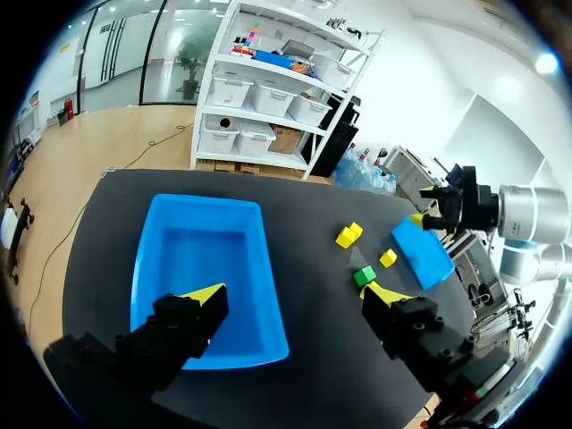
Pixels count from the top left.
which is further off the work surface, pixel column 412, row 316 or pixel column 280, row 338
It's pixel column 412, row 316.
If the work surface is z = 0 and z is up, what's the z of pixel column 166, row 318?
It's 190 millimetres up.
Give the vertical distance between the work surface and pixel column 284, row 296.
It's 0 millimetres up.
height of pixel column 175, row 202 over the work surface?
Its height is 65 millimetres.
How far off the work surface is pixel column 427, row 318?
Its height is 233 millimetres.
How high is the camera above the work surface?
It's 277 millimetres up.
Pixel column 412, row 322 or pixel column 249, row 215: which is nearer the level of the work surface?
It's pixel column 249, row 215.
